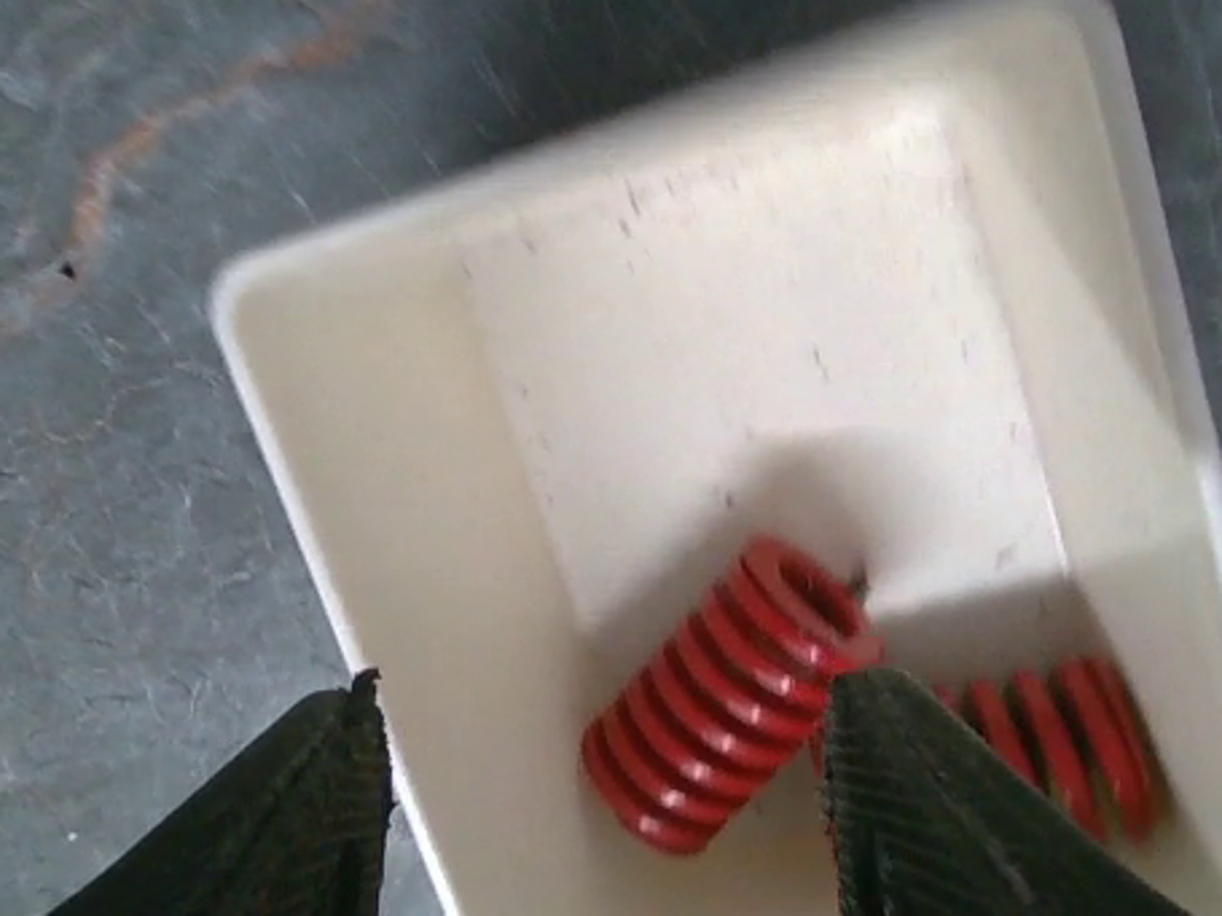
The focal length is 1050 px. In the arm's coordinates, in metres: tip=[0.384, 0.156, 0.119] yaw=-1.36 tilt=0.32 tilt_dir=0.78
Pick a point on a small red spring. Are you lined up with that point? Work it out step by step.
Small red spring: pixel (729, 699)
Going straight down, the gripper lands at: (684, 445)
Offset right in the image ≈ 0.010 m
Offset up in the image ≈ -0.035 m
Image right, in the arm's axes = (cos(yaw), sin(yaw)) = (cos(-1.36), sin(-1.36)) = (0.209, -0.978)
Image up, in the arm's axes = (-sin(yaw), cos(yaw)) = (0.978, 0.209)
Move = offset right × image right + offset up × image up = 0.010 × (0.209, -0.978) + (-0.035) × (0.978, 0.209) = (-0.032, -0.017) m
New position = tip + move = (0.384, 0.156) + (-0.032, -0.017) = (0.352, 0.139) m
Length of the move = √((-0.032)² + (-0.017)²) = 0.036 m
Lined up (within 0.02 m)? 0.036 ≥ 0.02, so no
